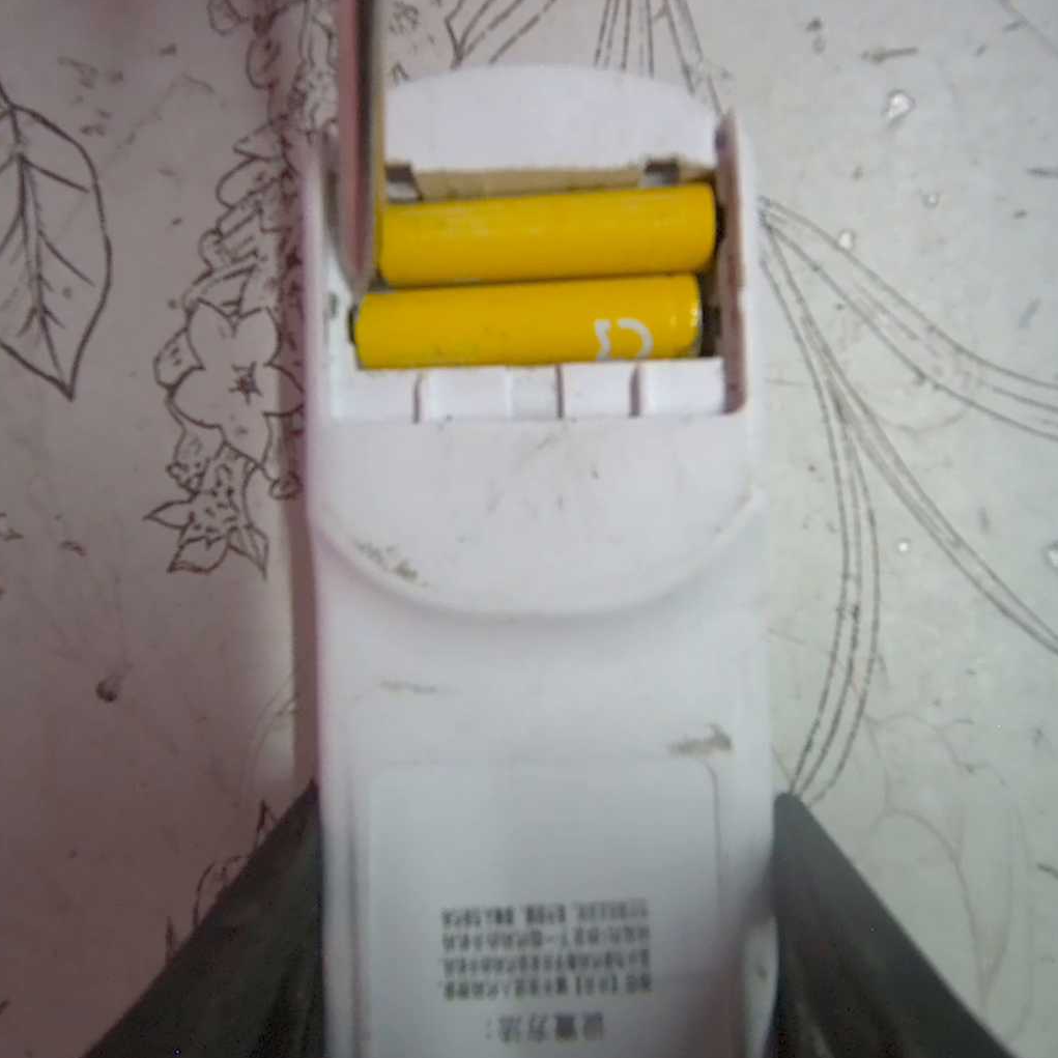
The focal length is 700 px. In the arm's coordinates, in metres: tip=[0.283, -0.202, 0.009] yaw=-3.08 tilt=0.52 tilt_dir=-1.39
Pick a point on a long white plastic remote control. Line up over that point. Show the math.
Long white plastic remote control: pixel (540, 650)
Spot straight below the gripper: (542, 841)
Error right in the image ≈ 0.001 m
Error up in the image ≈ 0.027 m
Image right, in the arm's axes = (cos(yaw), sin(yaw)) = (cos(-3.08), sin(-3.08)) = (-0.998, -0.062)
Image up, in the arm's axes = (-sin(yaw), cos(yaw)) = (0.062, -0.998)
Move = error right × image right + error up × image up = 0.001 × (-0.998, -0.062) + 0.027 × (0.062, -0.998) = (0.001, -0.027) m
Goal = tip + move = (0.283, -0.202) + (0.001, -0.027) = (0.284, -0.229) m
Length of the move = √(0.001² + (-0.027)²) = 0.027 m
Lined up already (within 0.02 m)? 0.027 ≥ 0.02, so no
